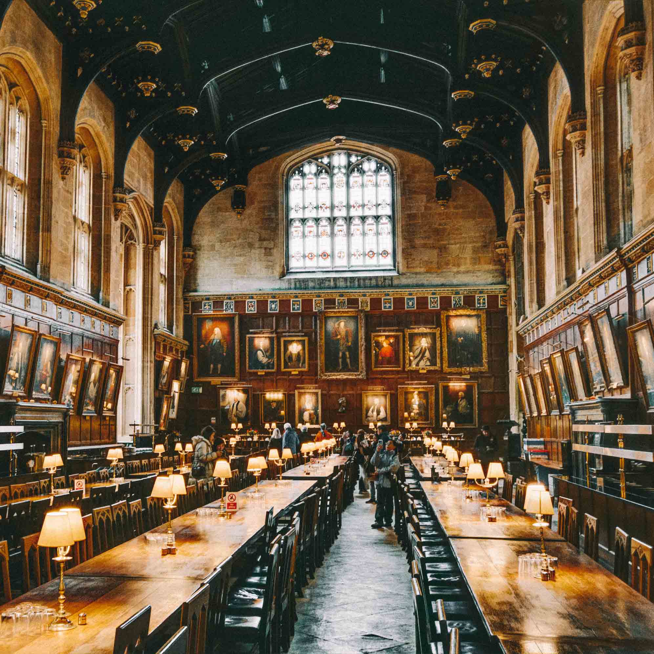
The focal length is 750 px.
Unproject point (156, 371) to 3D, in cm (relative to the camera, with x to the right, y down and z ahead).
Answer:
(-488, 128, 2144)

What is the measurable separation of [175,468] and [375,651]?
27.9 ft

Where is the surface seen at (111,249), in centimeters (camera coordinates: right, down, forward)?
(-520, -187, 1809)

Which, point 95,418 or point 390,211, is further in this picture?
point 390,211

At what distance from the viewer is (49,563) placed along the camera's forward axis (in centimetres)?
514

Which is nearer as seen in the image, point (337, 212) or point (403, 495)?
point (403, 495)

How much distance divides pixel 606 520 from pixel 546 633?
571cm

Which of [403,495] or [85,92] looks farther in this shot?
[85,92]

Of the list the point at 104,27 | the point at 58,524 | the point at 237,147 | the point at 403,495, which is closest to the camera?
the point at 58,524

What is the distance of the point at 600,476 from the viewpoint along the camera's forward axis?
374 inches

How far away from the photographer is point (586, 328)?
13.0m

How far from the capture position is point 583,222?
13961 millimetres

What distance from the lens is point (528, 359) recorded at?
19.7 metres

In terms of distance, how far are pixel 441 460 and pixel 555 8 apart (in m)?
9.32

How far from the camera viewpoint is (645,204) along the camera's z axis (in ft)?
34.8

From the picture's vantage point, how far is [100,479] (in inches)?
465

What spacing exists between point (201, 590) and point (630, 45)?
1006 centimetres

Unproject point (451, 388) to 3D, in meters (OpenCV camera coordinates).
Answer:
(4.00, 1.98, 24.11)

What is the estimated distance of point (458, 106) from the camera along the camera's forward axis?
20016 millimetres

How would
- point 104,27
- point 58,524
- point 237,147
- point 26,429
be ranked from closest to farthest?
point 58,524
point 26,429
point 104,27
point 237,147

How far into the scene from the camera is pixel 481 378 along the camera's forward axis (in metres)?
24.1

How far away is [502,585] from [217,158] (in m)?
18.6

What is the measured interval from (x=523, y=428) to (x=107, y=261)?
11.3 metres
